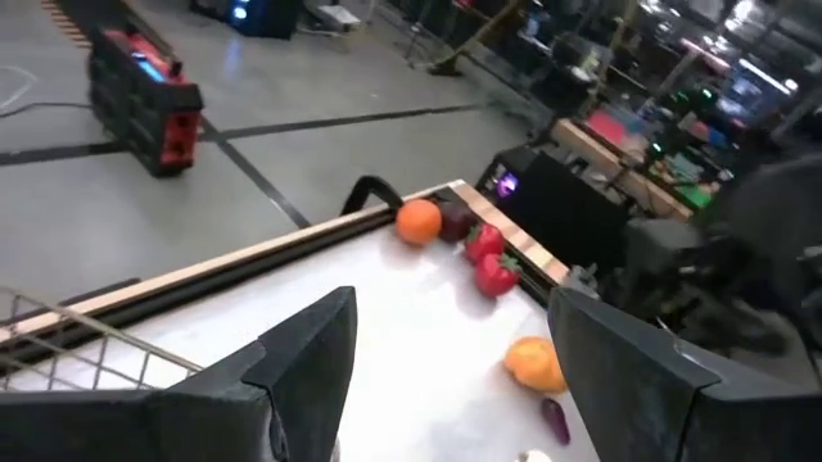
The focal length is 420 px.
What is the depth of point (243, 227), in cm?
170.8
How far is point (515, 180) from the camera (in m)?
2.197
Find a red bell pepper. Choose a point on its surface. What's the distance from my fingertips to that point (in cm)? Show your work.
Where the fingertips would meet: at (454, 307), depth ≈ 11.0 cm
Red bell pepper: at (483, 241), depth ≈ 70.0 cm
Ahead = object depth - fingertip depth = 70.0 - 11.0 = 59.0 cm
Right of the fingertips ≈ 10.4 cm
Down from the fingertips ≈ -0.8 cm
Distance = √(ahead² + right² + down²) = √(59.0² + 10.4² + (-0.8)²) = 59.9 cm
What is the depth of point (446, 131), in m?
3.524
